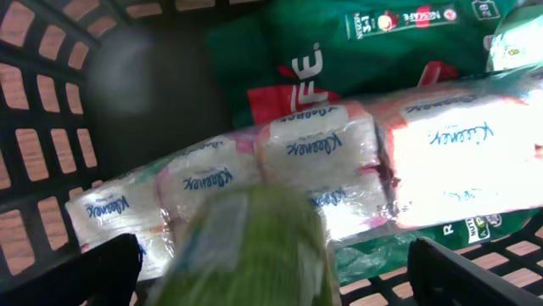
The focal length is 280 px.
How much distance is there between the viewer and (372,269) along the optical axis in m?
0.17

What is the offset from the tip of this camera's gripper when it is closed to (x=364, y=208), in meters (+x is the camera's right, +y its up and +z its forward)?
(0.040, 0.010, 0.021)

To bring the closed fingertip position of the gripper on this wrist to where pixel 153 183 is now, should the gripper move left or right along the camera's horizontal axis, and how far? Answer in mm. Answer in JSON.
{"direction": "left", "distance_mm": 55}

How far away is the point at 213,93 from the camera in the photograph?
0.644 ft

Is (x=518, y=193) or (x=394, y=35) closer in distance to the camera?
(x=518, y=193)

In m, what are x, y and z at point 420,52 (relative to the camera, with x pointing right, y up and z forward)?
(0.086, 0.059, 0.159)

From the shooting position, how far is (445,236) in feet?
0.57

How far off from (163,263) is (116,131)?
103mm

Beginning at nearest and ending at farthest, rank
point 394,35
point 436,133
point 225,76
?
point 436,133 → point 394,35 → point 225,76

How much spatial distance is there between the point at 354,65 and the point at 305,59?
0.095 feet

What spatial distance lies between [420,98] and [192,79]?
0.476 feet

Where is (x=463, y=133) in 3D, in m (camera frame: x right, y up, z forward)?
(0.075, 0.008, 0.108)

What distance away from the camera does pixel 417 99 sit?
12.3cm

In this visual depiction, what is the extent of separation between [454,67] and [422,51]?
0.02 metres

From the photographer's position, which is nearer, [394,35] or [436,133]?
[436,133]

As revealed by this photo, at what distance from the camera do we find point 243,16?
0.18 meters

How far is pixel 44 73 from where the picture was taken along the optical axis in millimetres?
143

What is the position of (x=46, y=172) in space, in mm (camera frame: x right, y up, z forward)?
(-112, -10, 134)

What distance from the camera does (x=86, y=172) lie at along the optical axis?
164 millimetres

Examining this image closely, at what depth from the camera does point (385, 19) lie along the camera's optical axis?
0.16m

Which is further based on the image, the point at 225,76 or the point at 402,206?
the point at 225,76

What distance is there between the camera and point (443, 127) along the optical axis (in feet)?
0.35

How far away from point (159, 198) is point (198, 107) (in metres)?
0.09

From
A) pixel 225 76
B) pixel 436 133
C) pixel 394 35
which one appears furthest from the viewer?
pixel 225 76

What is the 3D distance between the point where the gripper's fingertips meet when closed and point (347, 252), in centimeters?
8.8

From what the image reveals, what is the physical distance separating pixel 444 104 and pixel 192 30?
6.31 inches

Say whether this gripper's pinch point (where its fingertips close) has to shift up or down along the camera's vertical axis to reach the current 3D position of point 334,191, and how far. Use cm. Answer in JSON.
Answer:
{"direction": "up", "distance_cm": 1.8}
